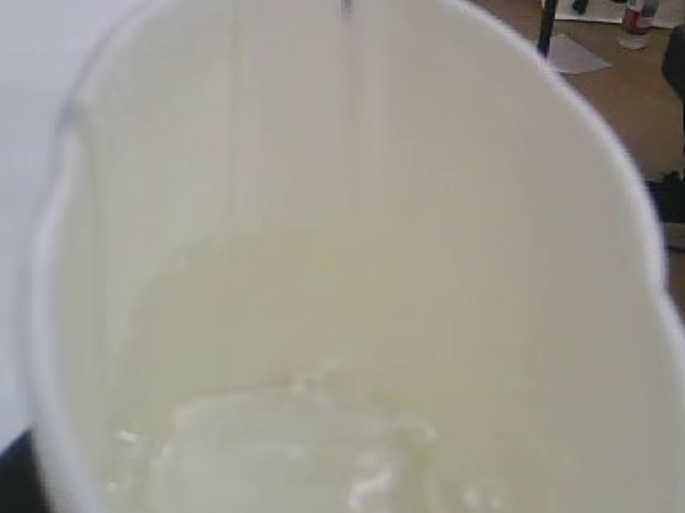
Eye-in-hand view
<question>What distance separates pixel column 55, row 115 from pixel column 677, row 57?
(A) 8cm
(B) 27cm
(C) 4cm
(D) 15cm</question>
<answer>(B)</answer>
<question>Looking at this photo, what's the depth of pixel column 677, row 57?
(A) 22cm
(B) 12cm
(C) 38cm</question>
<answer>(C)</answer>
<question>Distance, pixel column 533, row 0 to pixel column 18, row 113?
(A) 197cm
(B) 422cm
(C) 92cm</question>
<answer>(A)</answer>
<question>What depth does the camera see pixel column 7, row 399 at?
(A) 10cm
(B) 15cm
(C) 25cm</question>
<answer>(C)</answer>
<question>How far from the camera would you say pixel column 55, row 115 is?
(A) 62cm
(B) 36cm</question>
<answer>(B)</answer>
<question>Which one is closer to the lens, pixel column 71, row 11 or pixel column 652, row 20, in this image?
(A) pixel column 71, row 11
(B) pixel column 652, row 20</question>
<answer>(A)</answer>
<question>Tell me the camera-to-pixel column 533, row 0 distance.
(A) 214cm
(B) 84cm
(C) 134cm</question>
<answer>(A)</answer>
